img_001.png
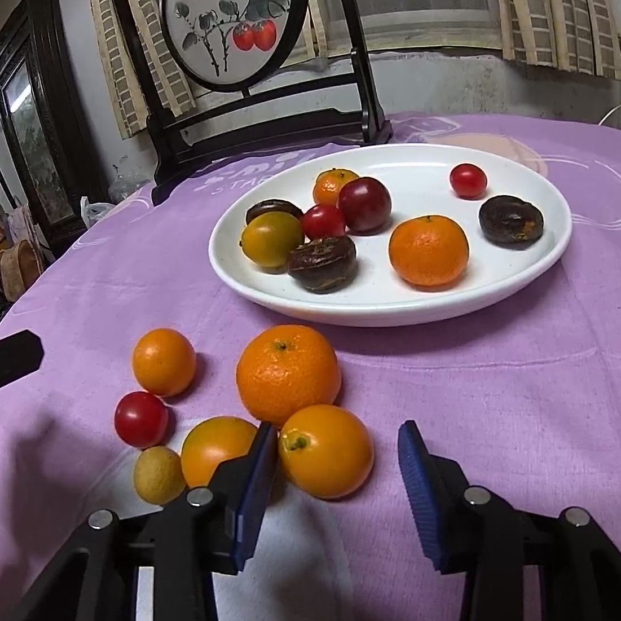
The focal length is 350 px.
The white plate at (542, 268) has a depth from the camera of 140 mm.
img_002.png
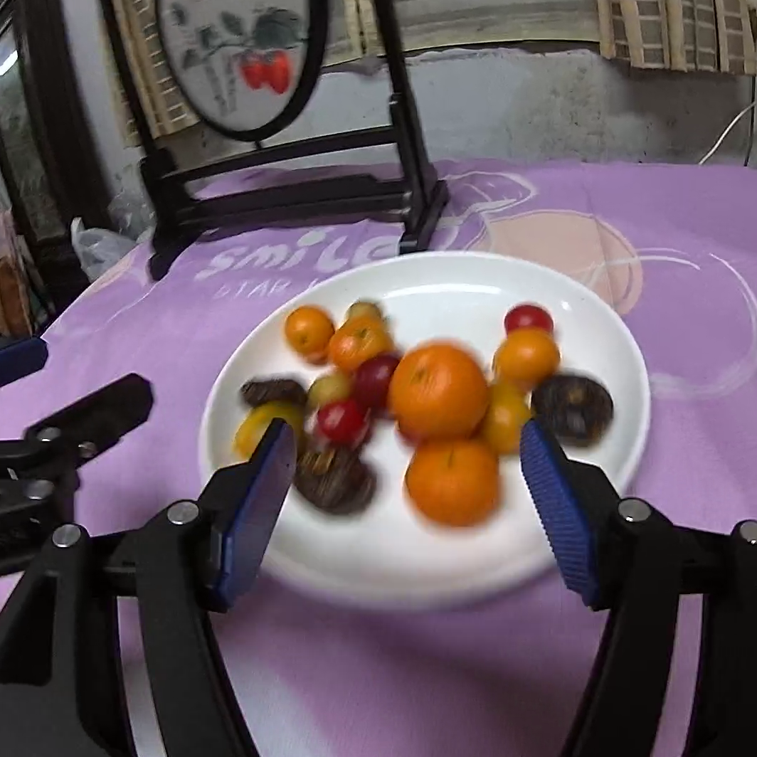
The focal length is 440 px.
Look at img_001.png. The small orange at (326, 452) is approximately 34 mm in width.
